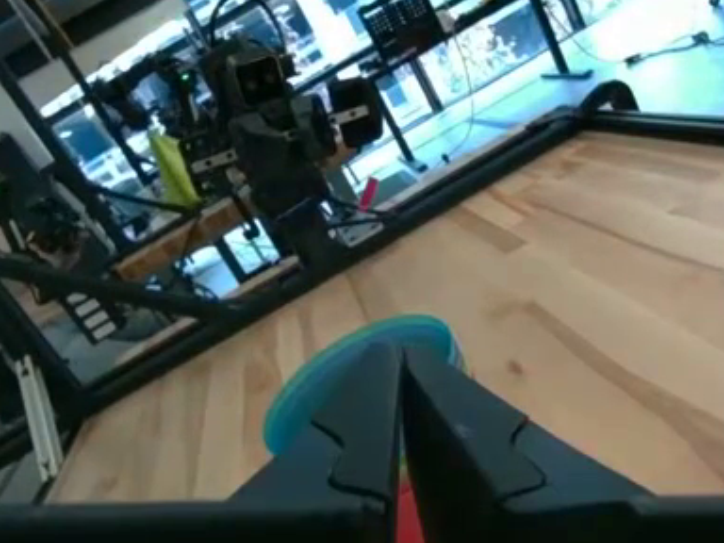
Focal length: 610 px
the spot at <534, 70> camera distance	4.089 metres
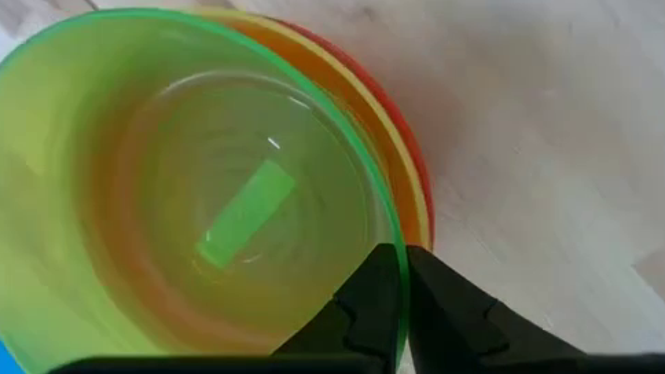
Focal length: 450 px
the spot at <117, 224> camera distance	0.157 metres
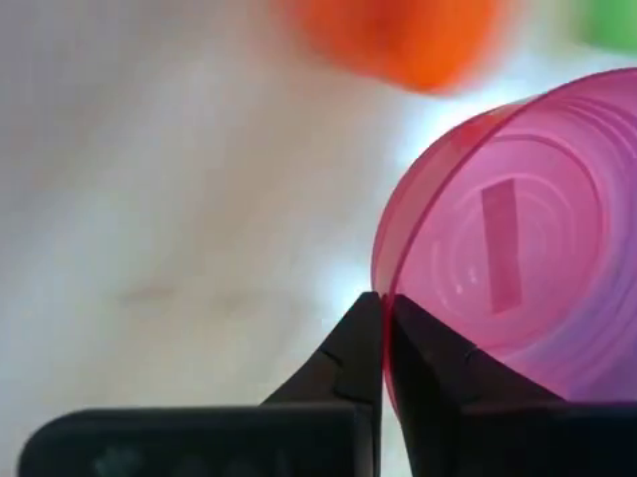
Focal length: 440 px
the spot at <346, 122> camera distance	0.214 metres
